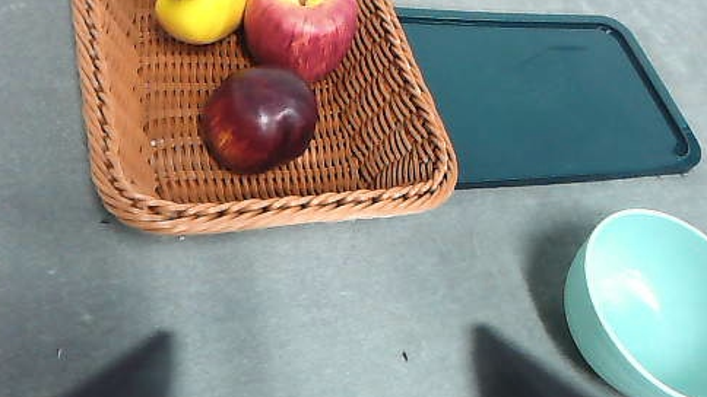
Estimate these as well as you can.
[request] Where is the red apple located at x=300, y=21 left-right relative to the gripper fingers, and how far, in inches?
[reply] left by 0.6 inches
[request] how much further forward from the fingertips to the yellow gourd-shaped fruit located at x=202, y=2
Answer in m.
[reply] 0.281 meters
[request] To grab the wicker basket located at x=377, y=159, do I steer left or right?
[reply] right
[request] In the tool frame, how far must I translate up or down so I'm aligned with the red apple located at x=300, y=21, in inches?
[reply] up by 1.0 inches
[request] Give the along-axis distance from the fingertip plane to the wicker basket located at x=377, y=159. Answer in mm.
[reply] 286 millimeters
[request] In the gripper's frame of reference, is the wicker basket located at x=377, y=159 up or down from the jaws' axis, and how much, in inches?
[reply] down by 2.3 inches
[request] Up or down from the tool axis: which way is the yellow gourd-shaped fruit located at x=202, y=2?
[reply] up
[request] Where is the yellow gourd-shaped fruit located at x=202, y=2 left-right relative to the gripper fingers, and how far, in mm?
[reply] left by 70 millimeters
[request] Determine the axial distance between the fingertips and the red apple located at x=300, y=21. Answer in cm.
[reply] 29.1 centimeters
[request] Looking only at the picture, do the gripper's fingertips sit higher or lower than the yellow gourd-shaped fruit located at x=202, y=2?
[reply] lower
